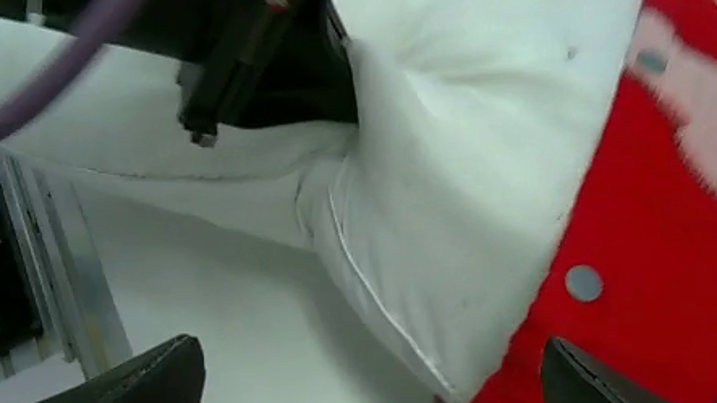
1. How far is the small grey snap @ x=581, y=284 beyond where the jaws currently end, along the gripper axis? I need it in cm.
around 8.4 cm
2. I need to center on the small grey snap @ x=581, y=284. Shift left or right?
right
